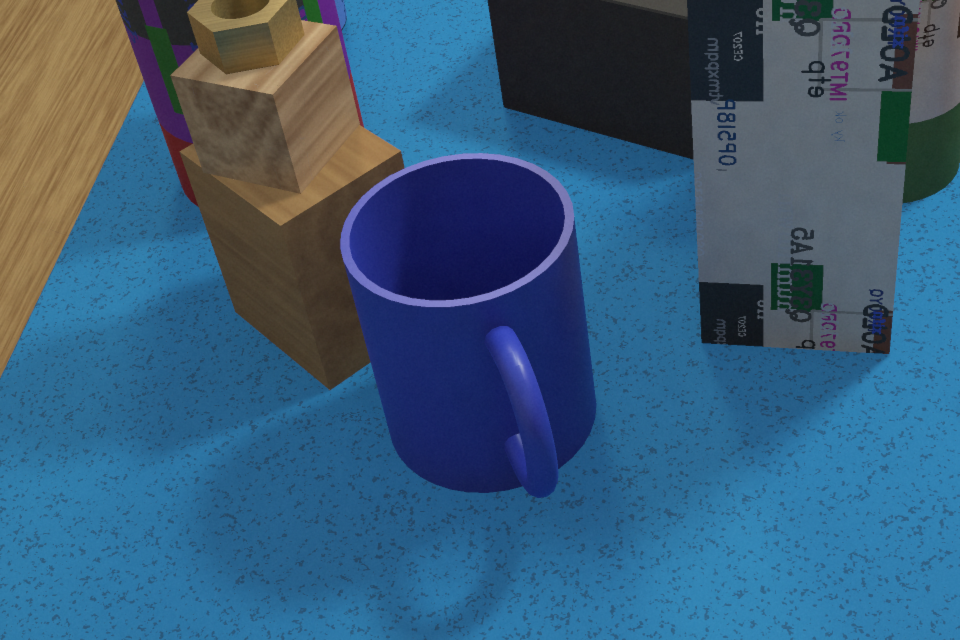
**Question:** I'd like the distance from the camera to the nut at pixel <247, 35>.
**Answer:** About 47.9 centimetres from the camera.

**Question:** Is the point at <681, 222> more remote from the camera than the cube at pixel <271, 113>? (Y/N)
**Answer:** Y

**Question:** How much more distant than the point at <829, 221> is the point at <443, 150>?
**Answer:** That's about 16.4 centimetres.

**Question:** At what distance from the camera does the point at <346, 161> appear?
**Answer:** Around 51.5 centimetres.

